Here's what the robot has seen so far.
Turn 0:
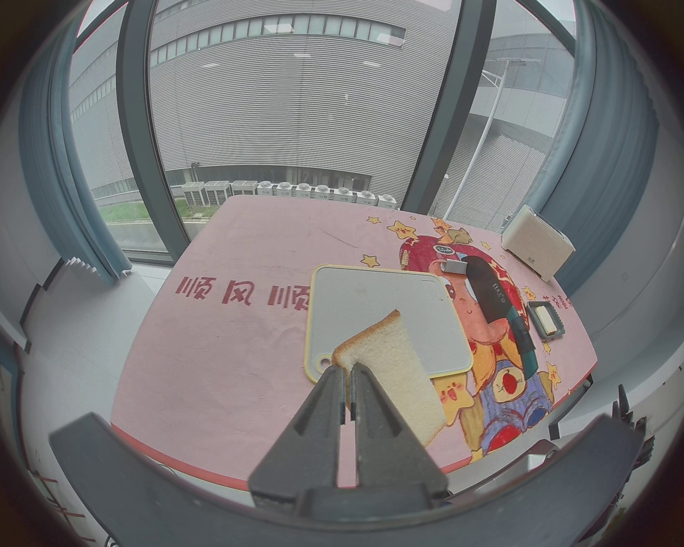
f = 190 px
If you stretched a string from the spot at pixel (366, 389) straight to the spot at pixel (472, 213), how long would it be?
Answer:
117.8 cm
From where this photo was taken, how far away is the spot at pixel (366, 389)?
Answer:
6.4 cm
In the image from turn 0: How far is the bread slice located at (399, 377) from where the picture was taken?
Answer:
8.2 cm
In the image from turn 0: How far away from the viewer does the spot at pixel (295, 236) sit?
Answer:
38.3 cm
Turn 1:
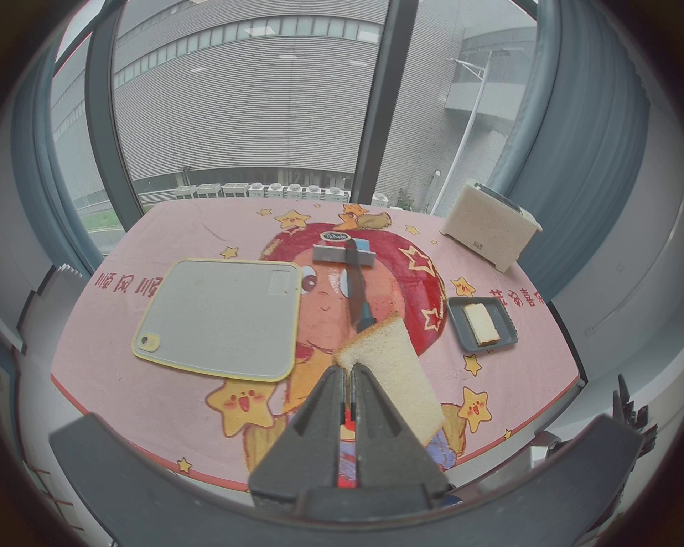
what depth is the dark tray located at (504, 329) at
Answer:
28.6 cm
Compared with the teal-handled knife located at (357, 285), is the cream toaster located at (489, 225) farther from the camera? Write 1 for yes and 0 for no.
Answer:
1
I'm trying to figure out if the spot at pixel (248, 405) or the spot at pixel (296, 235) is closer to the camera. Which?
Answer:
the spot at pixel (248, 405)
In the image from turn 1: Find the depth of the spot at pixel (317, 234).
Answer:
40.1 cm
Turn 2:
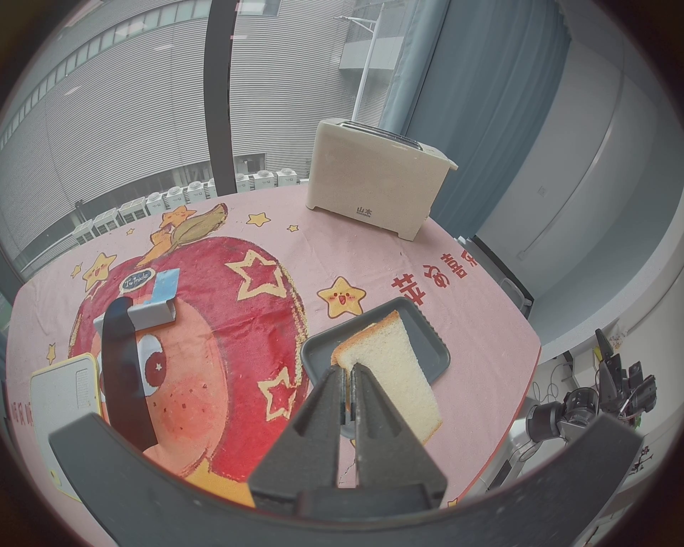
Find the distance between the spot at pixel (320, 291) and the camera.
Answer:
23.6 cm
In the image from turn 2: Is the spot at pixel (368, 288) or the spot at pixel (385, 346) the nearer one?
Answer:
the spot at pixel (385, 346)
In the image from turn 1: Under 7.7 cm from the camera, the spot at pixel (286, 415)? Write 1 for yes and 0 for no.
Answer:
0
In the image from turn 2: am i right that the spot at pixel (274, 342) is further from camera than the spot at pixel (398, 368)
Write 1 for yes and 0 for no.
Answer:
1
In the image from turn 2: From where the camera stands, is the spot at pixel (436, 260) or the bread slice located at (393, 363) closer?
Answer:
the bread slice located at (393, 363)
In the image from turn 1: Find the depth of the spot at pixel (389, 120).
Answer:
55.6 cm
